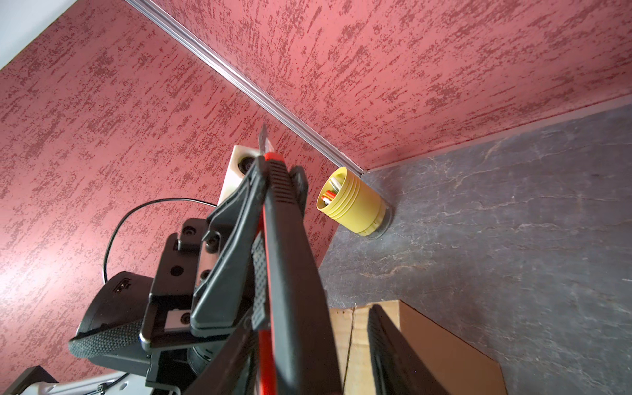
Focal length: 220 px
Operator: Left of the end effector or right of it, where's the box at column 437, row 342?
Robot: right
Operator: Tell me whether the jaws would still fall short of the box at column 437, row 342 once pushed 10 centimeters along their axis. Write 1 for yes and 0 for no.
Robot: 0
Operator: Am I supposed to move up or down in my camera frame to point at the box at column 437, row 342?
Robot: down
